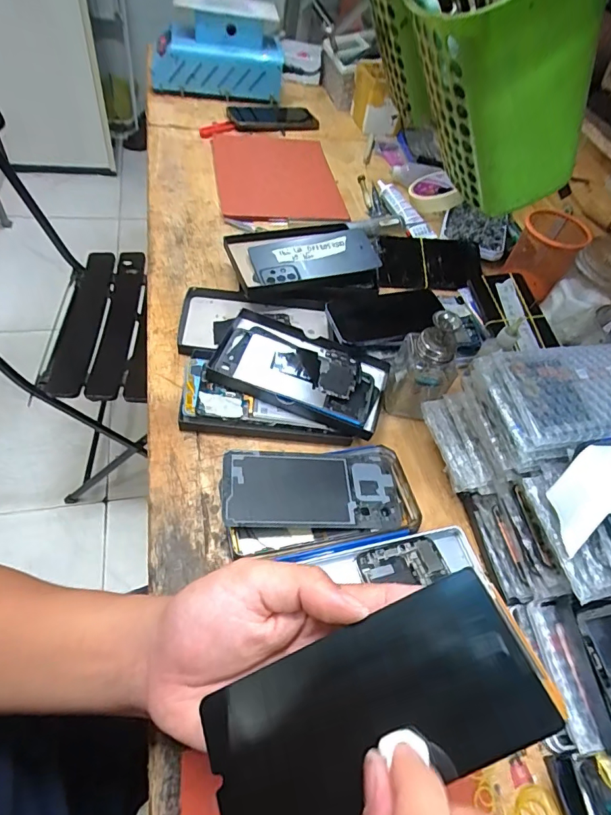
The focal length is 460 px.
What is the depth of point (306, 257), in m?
0.591
